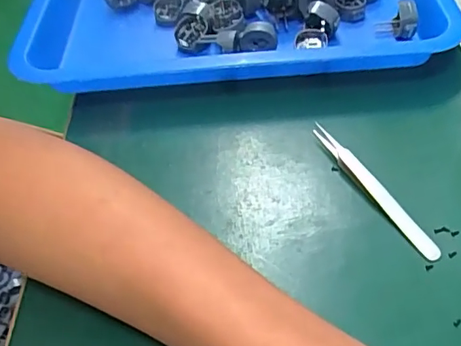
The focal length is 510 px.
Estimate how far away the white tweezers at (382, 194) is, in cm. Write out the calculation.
Edge pixels: (315, 127), (439, 259)
Real span parallel to the image plane ≈ 10.7 cm
Span in pixels = √((439 − 315)² + (259 − 127)²) = 181 px
Depth = focal length × real span ÷ span in pixels = 510 × 10.7 ÷ 181 = 30.1 cm
